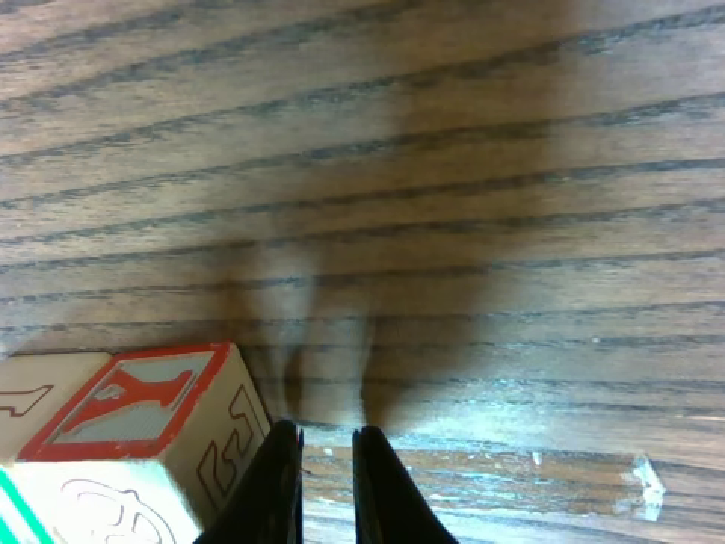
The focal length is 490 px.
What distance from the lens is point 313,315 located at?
9.0 centimetres

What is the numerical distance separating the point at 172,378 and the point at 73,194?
38 mm

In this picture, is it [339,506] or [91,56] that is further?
[339,506]

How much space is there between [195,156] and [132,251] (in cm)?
2.4

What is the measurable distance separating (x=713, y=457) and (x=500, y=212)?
0.204 feet

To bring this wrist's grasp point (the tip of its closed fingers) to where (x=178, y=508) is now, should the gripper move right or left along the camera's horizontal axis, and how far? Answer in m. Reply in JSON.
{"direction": "left", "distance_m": 0.024}

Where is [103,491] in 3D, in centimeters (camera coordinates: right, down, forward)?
(-4.0, 3.4, 7.4)

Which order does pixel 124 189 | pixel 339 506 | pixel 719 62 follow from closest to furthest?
1. pixel 719 62
2. pixel 124 189
3. pixel 339 506

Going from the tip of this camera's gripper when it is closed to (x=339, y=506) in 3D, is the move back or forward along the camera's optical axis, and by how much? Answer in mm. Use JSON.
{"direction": "forward", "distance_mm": 19}

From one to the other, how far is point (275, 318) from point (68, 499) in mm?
44

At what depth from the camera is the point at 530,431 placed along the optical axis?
0.10m

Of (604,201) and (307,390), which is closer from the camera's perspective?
(604,201)

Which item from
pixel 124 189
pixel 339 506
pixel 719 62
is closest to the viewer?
pixel 719 62

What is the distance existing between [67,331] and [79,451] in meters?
0.04

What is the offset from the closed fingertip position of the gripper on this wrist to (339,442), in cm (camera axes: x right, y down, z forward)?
(-0.1, 0.2, 0.9)

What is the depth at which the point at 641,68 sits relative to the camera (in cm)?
6.4

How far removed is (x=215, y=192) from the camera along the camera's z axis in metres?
0.08

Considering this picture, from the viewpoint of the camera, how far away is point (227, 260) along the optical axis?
8.7cm

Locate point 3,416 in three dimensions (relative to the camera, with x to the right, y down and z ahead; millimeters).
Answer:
(-65, 26, 86)

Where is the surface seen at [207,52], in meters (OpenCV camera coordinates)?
(-0.023, -0.032, 0.071)

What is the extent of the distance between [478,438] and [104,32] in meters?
0.10

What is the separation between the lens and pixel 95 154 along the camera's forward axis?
0.266 ft

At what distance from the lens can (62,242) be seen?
9.1 centimetres

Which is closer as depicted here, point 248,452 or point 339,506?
point 248,452

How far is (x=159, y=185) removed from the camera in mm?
82

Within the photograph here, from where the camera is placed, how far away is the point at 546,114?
0.07 meters

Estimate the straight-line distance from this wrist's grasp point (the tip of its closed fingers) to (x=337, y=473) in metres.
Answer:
0.02
